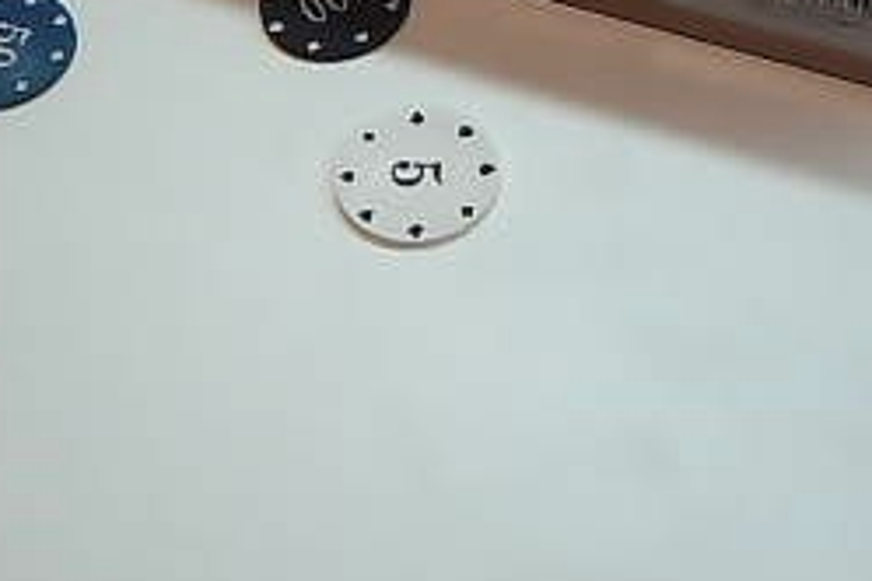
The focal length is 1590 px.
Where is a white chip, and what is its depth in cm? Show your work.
Pixel: (414, 176)
Opposite edges: (342, 205), (493, 150)
Size in the image = √((493 − 342)² + (205 − 150)²) = 161 px
Real size ≈ 3.7 cm
Distance from the camera = focal length × real size / size in the image = 1590 × 3.7 / 161 = 36.5 cm
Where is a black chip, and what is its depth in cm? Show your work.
Pixel: (337, 1)
Opposite edges: (260, 3), (407, 3)
Size in the image = 407 − 260 = 147 px
Real size ≈ 3.8 cm
Distance from the camera = focal length × real size / size in the image = 1590 × 3.8 / 147 = 41.1 cm
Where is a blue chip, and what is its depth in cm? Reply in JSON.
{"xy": [12, 43], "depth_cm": 41.1}
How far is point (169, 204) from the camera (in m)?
0.37
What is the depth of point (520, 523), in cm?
31.2
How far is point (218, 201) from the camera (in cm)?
37.2
